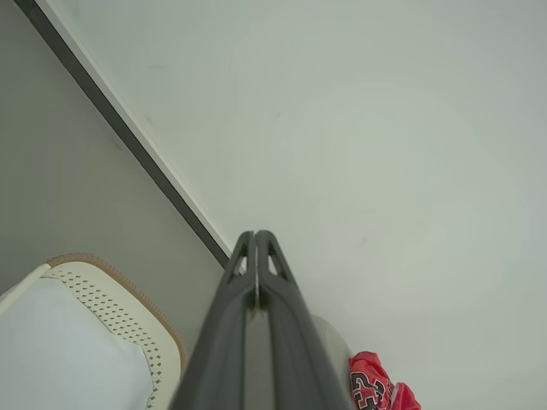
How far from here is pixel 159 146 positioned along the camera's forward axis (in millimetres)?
687

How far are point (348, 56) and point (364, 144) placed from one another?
188 millimetres

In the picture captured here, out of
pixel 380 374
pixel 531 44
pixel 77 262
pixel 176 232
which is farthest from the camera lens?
pixel 176 232

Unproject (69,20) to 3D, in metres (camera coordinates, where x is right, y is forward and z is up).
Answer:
(-0.422, 0.540, 0.385)

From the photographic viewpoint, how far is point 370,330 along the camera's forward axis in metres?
1.038

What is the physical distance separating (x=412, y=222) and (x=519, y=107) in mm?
324

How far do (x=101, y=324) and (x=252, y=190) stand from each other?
454 millimetres

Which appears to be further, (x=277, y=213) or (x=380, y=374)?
(x=277, y=213)

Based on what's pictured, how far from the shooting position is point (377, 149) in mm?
653

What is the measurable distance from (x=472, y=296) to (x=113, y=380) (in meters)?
1.006

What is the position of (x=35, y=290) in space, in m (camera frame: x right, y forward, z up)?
(-0.333, 0.351, -0.120)

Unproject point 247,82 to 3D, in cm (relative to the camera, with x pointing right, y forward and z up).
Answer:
(-5.4, 59.2, 25.7)

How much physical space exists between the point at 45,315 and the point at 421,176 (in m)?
0.779

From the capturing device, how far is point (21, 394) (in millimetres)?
302

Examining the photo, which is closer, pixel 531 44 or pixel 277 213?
pixel 531 44

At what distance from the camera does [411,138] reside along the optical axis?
2.076 feet

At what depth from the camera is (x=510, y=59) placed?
21.00 inches

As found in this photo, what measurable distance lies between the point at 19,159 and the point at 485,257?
1.120 m

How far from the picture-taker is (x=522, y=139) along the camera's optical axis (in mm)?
612

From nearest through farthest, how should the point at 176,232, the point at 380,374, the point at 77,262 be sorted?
1. the point at 77,262
2. the point at 380,374
3. the point at 176,232

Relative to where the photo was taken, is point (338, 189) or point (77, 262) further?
point (338, 189)

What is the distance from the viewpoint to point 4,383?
290mm

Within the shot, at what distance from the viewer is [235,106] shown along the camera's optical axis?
620 mm
